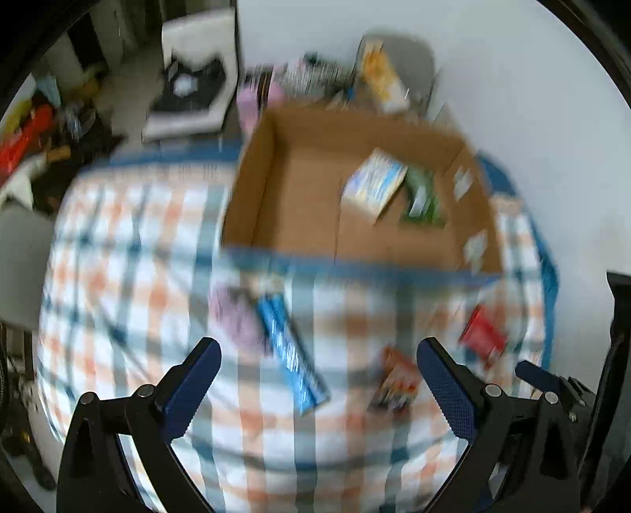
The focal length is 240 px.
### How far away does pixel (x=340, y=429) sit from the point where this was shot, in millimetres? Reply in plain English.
The z-distance from the camera to pixel (x=340, y=429) is 280mm.

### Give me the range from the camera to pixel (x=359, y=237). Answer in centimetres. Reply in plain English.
The estimated depth of pixel (x=359, y=237) from the camera is 35.9cm.

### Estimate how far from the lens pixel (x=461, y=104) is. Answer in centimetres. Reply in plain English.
In this image, the depth of pixel (x=461, y=104) is roughly 70.0cm.

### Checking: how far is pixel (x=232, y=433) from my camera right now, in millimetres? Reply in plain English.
Pixel (x=232, y=433) has a depth from the camera of 258mm.

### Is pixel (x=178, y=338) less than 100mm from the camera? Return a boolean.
False

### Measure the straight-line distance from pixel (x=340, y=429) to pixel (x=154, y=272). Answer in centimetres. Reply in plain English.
Taking depth into account, pixel (x=340, y=429) and pixel (x=154, y=272) are 35.5cm apart.

